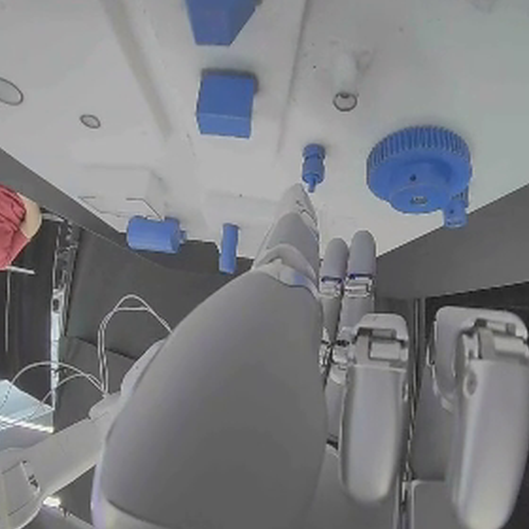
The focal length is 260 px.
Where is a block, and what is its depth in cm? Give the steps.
Location: (227, 101)
Edges: (222, 134), (229, 72)
Apparent size = √((229 − 222)² + (134 − 72)²) = 62 px
Actual size ≈ 2.1 cm
Depth = focal length × actual size ÷ apparent size = 260 × 2.1 ÷ 62 = 8.8 cm
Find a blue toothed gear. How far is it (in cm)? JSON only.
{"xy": [416, 169], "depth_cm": 11.4}
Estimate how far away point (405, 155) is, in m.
0.111
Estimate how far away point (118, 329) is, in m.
1.056
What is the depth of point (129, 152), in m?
0.154
